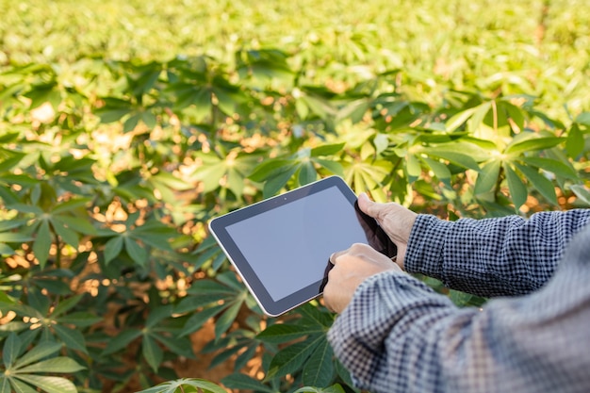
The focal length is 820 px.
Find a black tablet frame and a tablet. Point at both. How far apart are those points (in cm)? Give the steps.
Black tablet frame: pixel (279, 203), depth ~ 145.0 cm
Tablet: pixel (294, 240), depth ~ 141.8 cm
Difference in the image plane ~ 7.0 cm
Depth difference = 145.0 - 141.8 = 3.2 cm
Straight-line distance = sqrt(difference in the image plane**2 + depth difference**2) = sqrt(7.0**2 + 3.2**2) = 7.7 cm
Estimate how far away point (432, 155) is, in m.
1.591
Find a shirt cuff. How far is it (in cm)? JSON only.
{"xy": [427, 246], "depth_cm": 138.3}
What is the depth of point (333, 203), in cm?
148.7
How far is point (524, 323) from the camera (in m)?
0.932
